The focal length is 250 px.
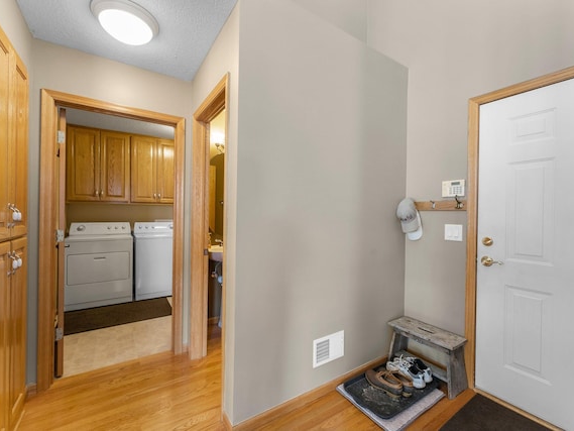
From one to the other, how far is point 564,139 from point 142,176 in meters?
4.37

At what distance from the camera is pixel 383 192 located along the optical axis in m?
2.04

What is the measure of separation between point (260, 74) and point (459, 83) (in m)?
1.45

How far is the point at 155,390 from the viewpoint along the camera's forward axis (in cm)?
178

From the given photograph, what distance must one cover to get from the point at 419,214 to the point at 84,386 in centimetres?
283

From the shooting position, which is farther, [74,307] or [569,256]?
[74,307]

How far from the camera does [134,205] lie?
4005 mm

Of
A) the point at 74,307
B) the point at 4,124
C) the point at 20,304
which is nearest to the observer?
the point at 4,124

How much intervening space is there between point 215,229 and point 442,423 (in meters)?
2.81

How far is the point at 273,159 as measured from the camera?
1.49m

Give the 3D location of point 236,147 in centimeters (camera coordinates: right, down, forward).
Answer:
(-27, -37, 137)

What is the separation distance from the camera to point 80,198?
3367 millimetres

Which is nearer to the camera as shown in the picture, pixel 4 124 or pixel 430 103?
pixel 4 124

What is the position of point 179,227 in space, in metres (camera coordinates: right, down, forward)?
(-0.96, 0.11, 2.24)

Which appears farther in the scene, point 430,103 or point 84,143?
point 84,143

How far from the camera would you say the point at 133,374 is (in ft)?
6.39

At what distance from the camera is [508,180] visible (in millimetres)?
1609

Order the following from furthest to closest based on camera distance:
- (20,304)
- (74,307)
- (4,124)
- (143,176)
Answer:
(143,176), (74,307), (20,304), (4,124)

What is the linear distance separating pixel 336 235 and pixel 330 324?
0.62 m

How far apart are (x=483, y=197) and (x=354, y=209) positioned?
854mm

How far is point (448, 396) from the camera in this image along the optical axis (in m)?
1.67

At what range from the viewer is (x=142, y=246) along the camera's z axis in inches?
144

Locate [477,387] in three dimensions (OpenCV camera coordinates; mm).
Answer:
(1309, 1178, 1728)
